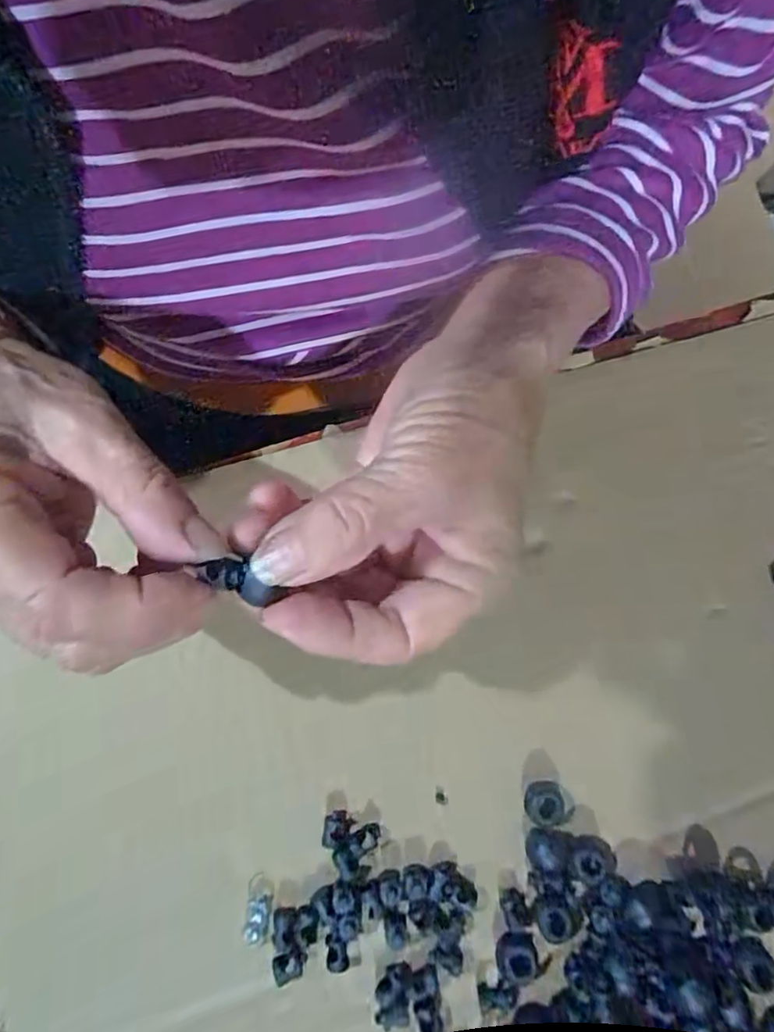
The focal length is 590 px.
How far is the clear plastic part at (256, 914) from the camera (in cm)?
22.8
